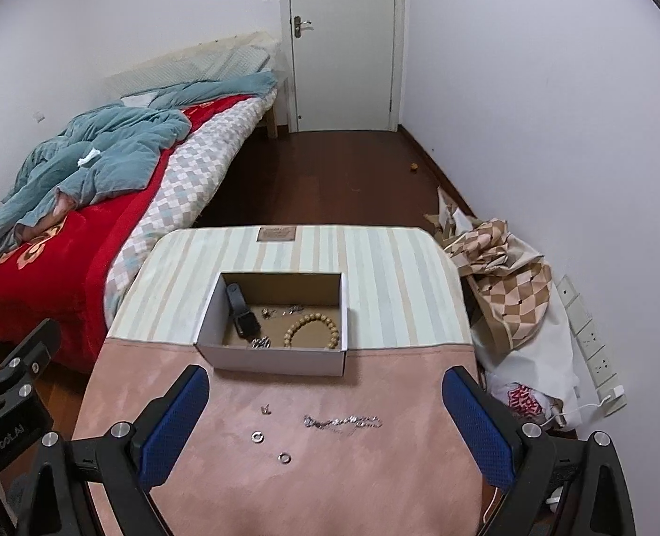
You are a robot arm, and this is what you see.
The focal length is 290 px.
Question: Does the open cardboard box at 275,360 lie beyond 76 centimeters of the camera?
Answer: nope

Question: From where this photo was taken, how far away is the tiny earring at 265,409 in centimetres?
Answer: 32.4 centimeters

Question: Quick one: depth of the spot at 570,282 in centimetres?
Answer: 66.0 centimeters

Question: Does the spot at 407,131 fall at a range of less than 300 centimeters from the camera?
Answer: yep

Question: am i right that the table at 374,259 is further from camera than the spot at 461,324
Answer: yep

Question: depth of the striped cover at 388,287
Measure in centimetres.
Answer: 46.8 centimeters

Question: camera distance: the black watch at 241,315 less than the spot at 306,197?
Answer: yep

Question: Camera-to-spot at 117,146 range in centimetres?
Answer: 69.3 centimeters

